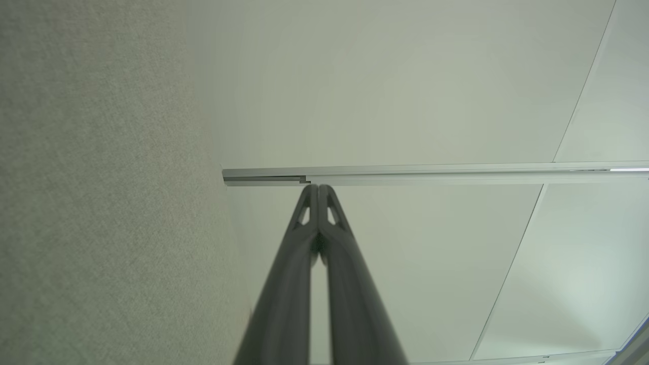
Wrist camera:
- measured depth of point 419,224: 76.0 cm.
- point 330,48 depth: 59.2 cm.
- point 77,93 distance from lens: 15.5 cm.
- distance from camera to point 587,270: 81.8 cm.
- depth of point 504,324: 93.6 cm.
